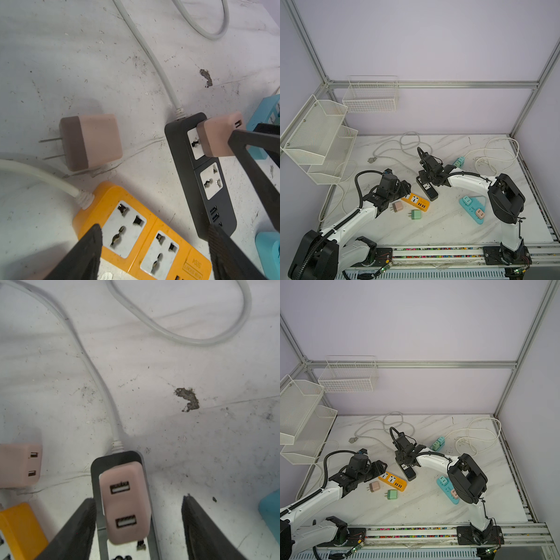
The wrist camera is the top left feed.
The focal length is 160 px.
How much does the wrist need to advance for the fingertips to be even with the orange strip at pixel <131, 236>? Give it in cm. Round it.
3 cm
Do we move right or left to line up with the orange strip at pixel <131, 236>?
Left
